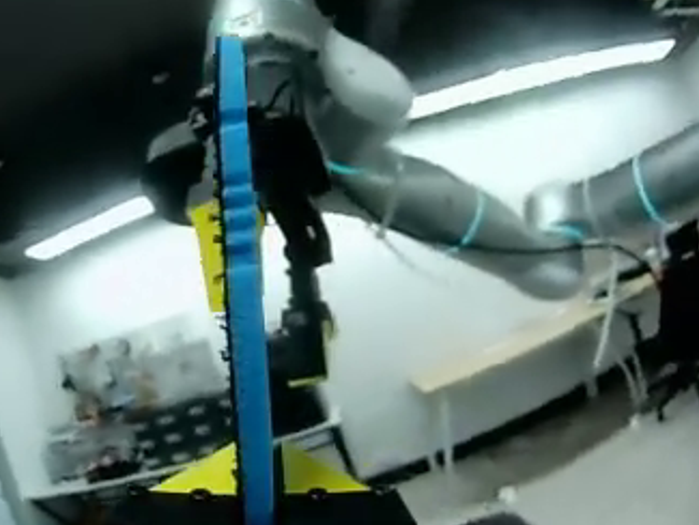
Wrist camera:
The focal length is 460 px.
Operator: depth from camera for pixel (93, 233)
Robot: 295 cm
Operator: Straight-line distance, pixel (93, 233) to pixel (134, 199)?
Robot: 50 cm
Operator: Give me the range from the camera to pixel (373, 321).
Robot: 308 cm
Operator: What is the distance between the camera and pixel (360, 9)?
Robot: 268 cm
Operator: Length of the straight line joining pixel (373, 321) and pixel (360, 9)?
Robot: 210 cm
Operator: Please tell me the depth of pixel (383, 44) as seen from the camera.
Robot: 298 cm
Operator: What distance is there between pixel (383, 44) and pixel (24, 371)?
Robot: 377 cm
